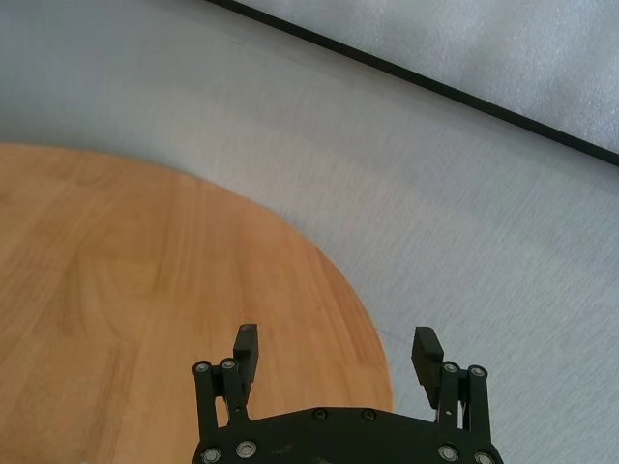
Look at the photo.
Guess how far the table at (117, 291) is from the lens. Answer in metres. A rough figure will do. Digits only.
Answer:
0.34
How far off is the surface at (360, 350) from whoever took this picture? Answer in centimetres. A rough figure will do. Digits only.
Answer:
38
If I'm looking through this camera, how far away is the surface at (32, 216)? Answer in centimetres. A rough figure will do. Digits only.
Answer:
39
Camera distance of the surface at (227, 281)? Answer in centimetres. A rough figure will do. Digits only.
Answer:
40
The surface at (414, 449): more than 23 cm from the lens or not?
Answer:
no
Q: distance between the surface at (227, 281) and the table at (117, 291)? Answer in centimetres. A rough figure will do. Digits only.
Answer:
11
